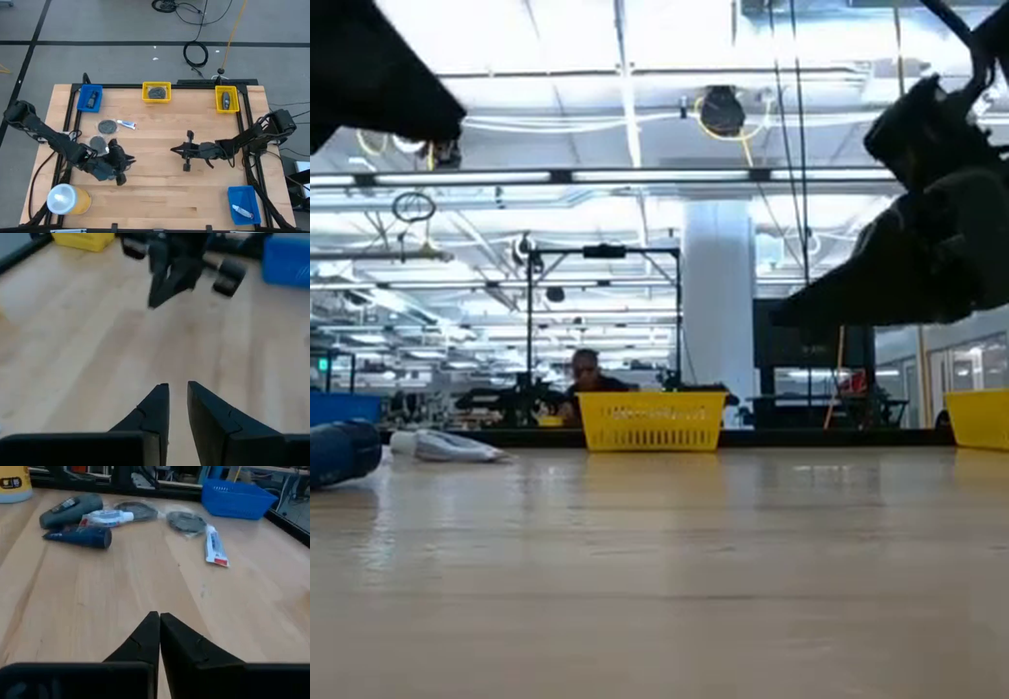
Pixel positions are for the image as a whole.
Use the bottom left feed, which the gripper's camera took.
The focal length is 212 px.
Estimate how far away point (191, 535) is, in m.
0.40
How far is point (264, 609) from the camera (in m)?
0.26
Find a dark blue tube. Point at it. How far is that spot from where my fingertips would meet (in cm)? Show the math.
Where the fingertips would meet: pixel (158, 620), depth: about 10.9 cm
Dark blue tube: pixel (80, 536), depth: about 30.7 cm
Forward = object depth - fingertip depth = 30.7 - 10.9 = 19.8 cm
Right of the fingertips: about -9.4 cm
Down from the fingertips: about -8.9 cm
Straight-line distance = sqrt(forward^2 + right^2 + down^2) = sqrt(19.8^2 + (-9.4)^2 + (-8.9)^2) = 23.7 cm
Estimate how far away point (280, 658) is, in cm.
20.6
